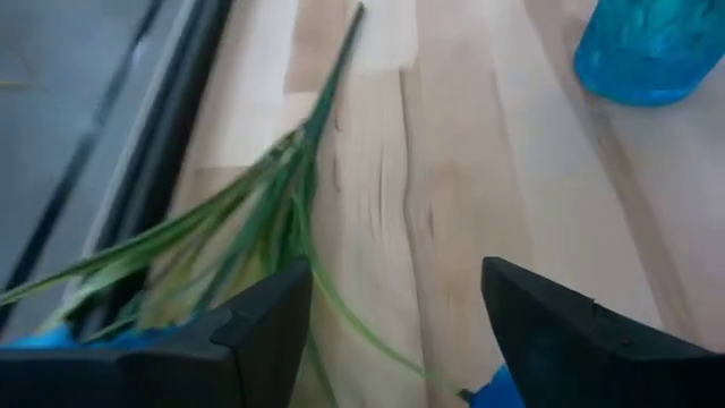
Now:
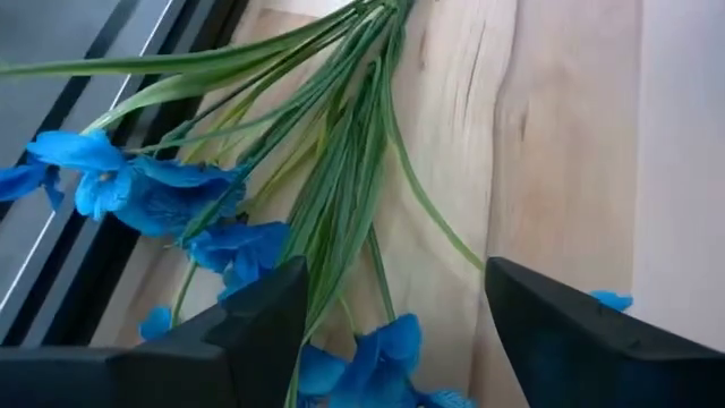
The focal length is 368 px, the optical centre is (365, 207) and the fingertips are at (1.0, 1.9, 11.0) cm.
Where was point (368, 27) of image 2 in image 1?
[284, 169]
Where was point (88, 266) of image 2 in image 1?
out of view
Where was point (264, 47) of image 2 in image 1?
[197, 212]
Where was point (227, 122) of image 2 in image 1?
[176, 284]
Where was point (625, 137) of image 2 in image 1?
[516, 213]
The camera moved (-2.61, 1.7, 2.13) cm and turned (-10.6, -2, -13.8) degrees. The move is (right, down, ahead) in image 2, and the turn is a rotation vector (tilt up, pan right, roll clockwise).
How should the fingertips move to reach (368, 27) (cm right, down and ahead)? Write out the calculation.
Match in image 1: (284, 169)
Lens distortion: small
Corrected for the turn = (284, 169) rotated by (10.6, 2, 13.8) degrees = (314, 81)
Disparity in x = 314 − 368 = -54 px
Pixels from centre = 314 − 365 = -51 px
Depth = (focal length × move right − pixels from centre × move ahead) ÷ disparity = (368 × (-2.61) − (-51) × 2.13) ÷ (-54) = (-960.48 − (-108.63)) ÷ (-54) = -851.85 ÷ (-54) = 15.8 cm
Right of the camera = (x − centre x) × depth ÷ focal length = (368 − 365) × 15.8 ÷ 368 = 0.1 cm
Down from the camera = (y − centre y) × depth ÷ focal length = (27 − 207) × 15.8 ÷ 368 = -7.7 cm
Offset = (right, down, depth) − fingertips = (0.1, -7.7, 15.8) − (1.0, 1.9, 11.0) = (-0.9, -9.6, 4.8) cm
Would closing now pinch that exact spot? no
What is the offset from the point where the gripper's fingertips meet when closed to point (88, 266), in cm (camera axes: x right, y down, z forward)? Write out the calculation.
Match in image 1: out of view, so can't triangulate
Depth by eye ≈ 13.1 cm
Right of the camera ≈ -10.0 cm
Down from the camera ≈ 2.2 cm
Offset = (right, down, depth) − fingertips = (-10.0, 2.2, 13.1) − (1.0, 1.9, 11.0) = (-11.0, 0.3, 2.1) cm
Would closing now pinch that exact spot? no
